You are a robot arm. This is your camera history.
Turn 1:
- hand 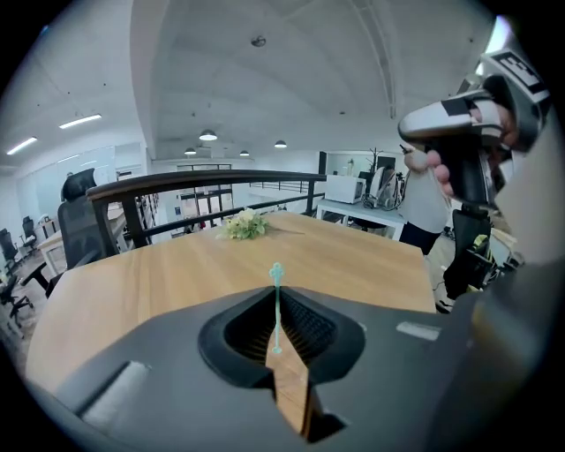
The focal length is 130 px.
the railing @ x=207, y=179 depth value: 0.60 m
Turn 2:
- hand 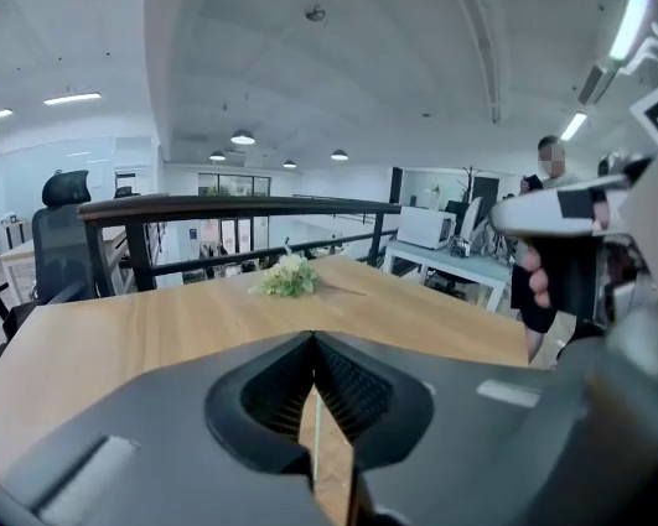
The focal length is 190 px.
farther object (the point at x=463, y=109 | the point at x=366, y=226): the point at x=366, y=226
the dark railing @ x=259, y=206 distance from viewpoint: 0.68 m
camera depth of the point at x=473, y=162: 4.07 m
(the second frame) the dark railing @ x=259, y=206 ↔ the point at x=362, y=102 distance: 5.21 m
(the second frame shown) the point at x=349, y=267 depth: 0.80 m
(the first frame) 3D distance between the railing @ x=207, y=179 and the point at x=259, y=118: 5.91 m
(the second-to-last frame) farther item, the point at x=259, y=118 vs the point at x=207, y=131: the point at x=259, y=118
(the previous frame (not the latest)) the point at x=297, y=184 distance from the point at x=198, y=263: 7.01 m
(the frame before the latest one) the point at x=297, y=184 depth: 6.89 m
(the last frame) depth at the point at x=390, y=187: 6.14 m
